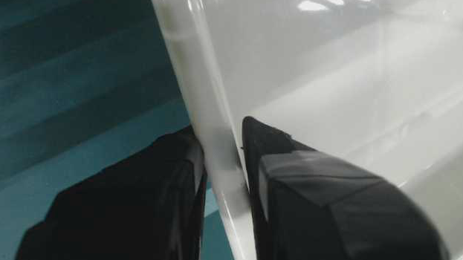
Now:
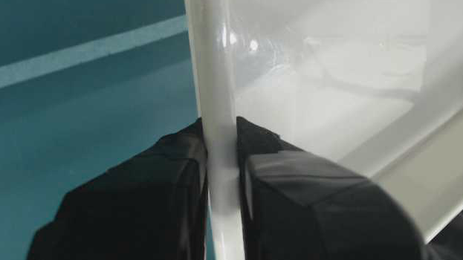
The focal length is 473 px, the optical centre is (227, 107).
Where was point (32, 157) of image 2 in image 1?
out of view
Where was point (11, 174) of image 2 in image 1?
out of view
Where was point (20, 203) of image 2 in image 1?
out of view
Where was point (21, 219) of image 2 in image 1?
out of view
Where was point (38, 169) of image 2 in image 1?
out of view
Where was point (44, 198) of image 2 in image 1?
out of view
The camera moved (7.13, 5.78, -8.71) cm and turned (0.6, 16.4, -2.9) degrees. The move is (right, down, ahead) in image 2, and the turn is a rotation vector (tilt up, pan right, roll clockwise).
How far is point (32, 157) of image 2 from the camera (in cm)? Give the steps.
Match in image 1: out of view, so can't triangulate
Depth by eye ≈ 27.0 cm
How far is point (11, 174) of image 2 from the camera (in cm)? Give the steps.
Match in image 1: out of view, so can't triangulate
Depth by eye ≈ 26.7 cm
